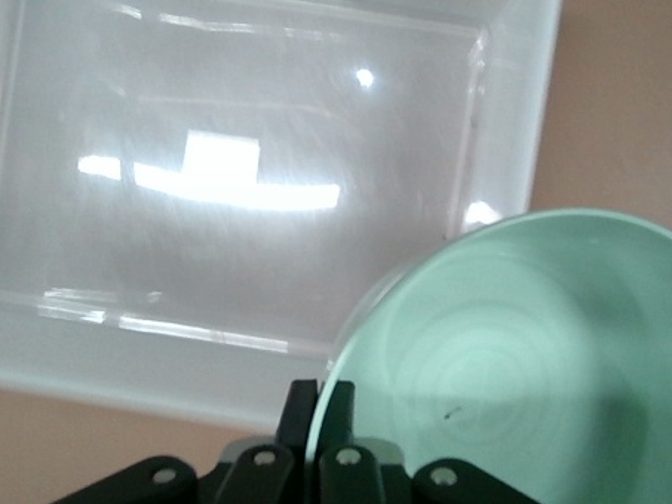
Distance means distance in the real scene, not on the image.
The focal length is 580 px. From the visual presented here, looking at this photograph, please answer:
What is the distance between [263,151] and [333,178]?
4.6cm

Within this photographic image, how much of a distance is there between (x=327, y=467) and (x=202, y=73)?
0.968ft

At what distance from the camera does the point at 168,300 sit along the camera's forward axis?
14.46 inches

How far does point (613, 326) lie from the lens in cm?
17.6

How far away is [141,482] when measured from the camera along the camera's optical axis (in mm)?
111

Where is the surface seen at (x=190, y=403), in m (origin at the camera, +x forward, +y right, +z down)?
(0.271, -0.067, 0.070)

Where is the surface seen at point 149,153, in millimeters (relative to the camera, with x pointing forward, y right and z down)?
(361, -117, -62)

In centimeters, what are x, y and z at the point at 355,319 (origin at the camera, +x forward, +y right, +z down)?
(18.3, 0.6, 2.1)

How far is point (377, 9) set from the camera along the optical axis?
345 mm

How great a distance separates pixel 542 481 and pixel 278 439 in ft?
0.339

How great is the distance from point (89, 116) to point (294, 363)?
0.658 ft

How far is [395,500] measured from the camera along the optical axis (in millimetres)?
113

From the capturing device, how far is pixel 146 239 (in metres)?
0.365

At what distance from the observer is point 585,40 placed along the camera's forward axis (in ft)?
1.122

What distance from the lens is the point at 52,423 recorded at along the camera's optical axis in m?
0.378

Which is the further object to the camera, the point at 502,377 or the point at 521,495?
the point at 502,377

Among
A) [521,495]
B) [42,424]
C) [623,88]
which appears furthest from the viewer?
[42,424]

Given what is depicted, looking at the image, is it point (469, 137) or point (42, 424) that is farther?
point (42, 424)

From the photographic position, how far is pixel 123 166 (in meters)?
0.362

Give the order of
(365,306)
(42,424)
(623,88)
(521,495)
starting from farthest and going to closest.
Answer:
(42,424) > (623,88) > (365,306) > (521,495)

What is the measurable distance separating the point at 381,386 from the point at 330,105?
21.3cm

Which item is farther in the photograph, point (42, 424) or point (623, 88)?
point (42, 424)

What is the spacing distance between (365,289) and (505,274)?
183mm
